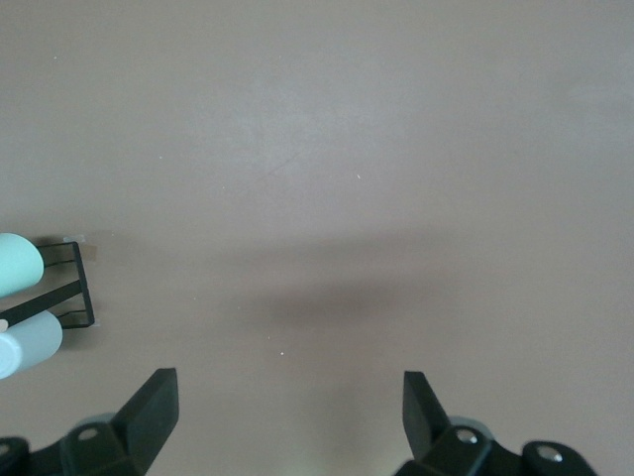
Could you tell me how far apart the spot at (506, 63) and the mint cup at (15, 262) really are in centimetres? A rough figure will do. 70 cm.
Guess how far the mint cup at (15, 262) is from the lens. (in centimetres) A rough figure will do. 46 cm.
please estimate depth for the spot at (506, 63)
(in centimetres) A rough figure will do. 54 cm.
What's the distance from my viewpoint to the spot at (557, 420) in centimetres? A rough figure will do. 63 cm.
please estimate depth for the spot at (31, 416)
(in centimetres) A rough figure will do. 61 cm.
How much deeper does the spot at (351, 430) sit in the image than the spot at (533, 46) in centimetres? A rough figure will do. 9 cm.
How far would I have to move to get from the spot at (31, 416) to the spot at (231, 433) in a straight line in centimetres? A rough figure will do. 32 cm.
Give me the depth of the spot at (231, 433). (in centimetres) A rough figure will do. 62 cm.
